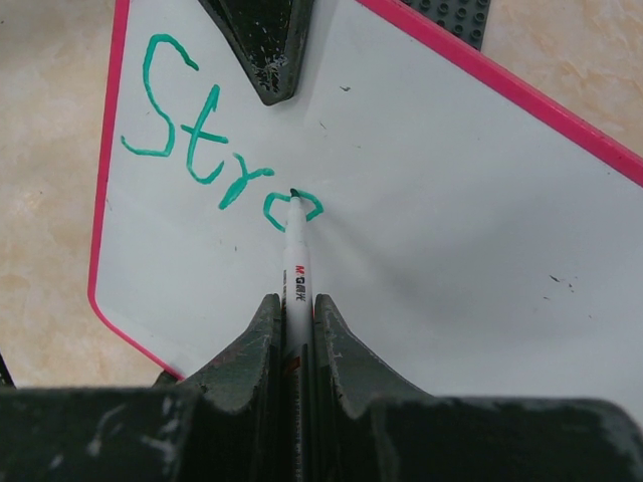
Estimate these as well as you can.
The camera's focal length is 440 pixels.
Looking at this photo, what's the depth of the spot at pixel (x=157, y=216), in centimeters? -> 23.0
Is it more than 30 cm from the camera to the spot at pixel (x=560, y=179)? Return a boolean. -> False
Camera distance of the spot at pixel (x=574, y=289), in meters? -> 0.155
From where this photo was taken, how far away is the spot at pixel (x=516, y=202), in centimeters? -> 14.8
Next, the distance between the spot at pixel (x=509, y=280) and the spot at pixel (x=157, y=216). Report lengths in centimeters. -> 17.4
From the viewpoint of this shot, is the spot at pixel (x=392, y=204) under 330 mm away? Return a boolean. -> True
